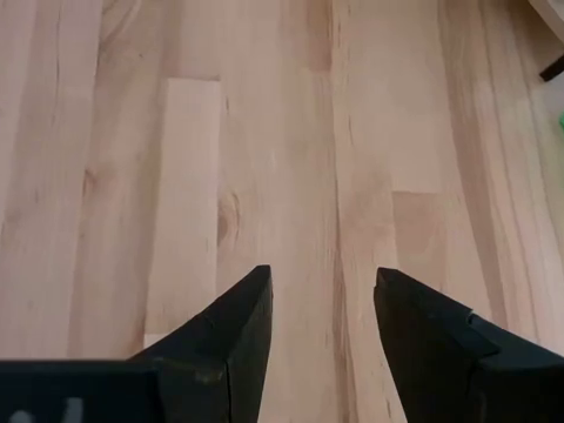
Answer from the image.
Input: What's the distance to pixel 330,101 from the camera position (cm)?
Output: approx. 32.0cm
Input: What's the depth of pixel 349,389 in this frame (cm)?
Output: approx. 26.8cm
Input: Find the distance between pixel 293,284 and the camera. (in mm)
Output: approx. 278mm
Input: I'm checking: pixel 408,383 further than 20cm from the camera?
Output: no
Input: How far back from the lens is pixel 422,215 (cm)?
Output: approx. 31.1cm
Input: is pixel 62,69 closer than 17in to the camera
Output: yes
